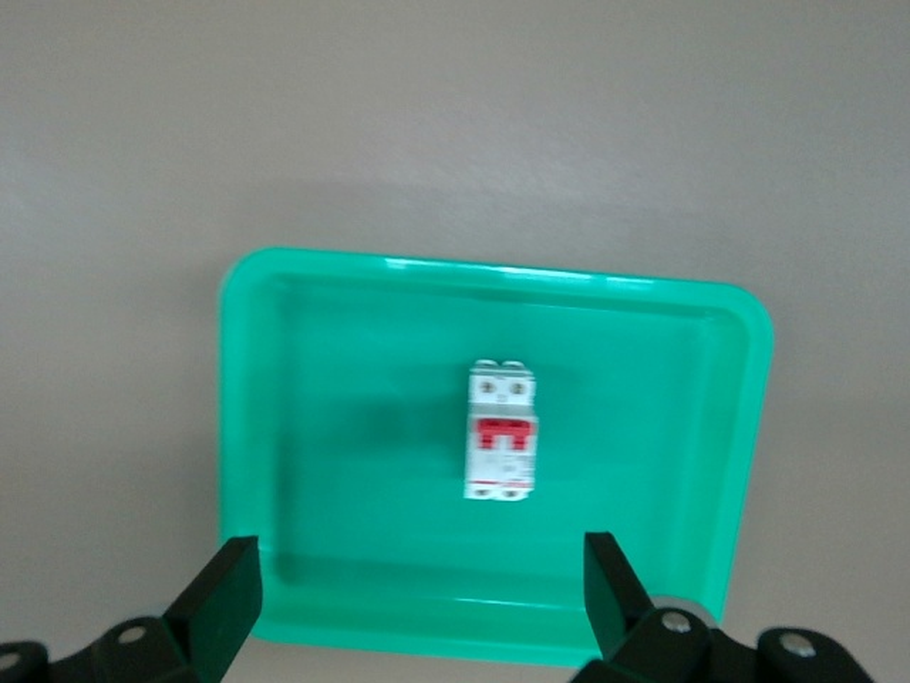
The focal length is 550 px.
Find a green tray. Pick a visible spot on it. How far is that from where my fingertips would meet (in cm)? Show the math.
Where the fingertips would meet: at (422, 544), depth ≈ 16.4 cm
Green tray: at (255, 427), depth ≈ 35.8 cm
Ahead = object depth − fingertip depth = 35.8 − 16.4 = 19.4 cm
Right of the fingertips ≈ -12.2 cm
Down from the fingertips ≈ -0.5 cm
Distance = √(ahead² + right² + down²) = √(19.4² + (-12.2)² + (-0.5)²) = 22.9 cm
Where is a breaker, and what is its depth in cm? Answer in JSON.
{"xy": [501, 433], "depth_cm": 30.2}
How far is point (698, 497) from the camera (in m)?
0.371
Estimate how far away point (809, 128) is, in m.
0.337
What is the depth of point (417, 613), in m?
0.383
